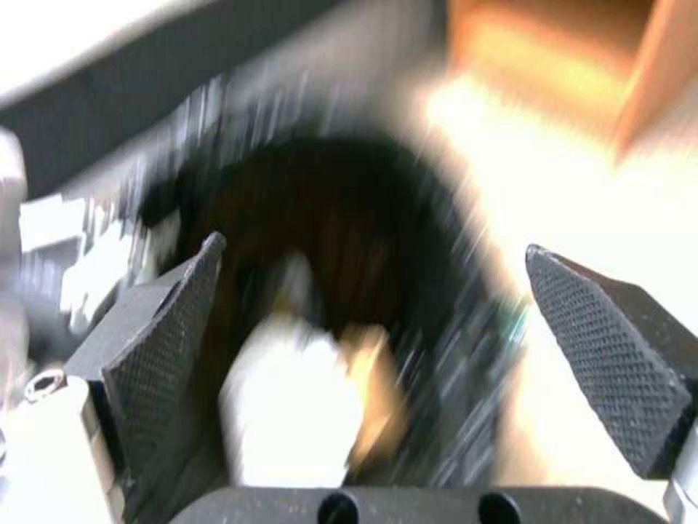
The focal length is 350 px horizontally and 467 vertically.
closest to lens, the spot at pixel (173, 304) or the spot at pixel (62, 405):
spot at pixel (62, 405)
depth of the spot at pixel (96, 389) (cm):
6.6
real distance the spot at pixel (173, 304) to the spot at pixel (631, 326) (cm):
10.5
